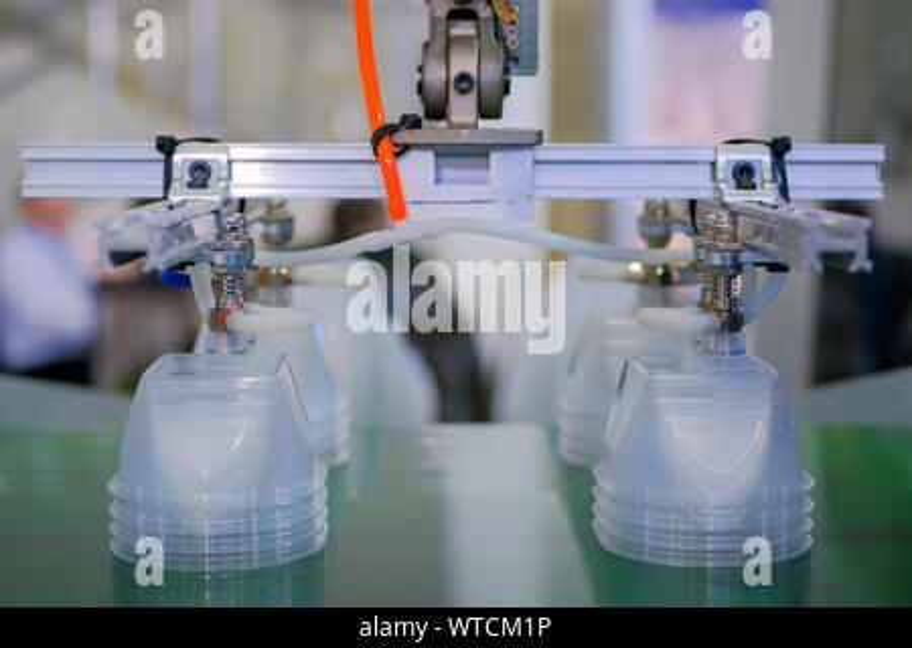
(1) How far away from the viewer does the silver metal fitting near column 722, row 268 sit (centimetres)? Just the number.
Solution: 74.7
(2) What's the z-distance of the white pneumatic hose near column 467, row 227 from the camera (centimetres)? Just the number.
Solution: 82.7
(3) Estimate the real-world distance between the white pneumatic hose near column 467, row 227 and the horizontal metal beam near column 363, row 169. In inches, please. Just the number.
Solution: 4.2
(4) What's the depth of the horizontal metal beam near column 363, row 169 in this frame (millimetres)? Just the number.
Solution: 735
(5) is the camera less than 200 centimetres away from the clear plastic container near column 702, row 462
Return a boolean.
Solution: True
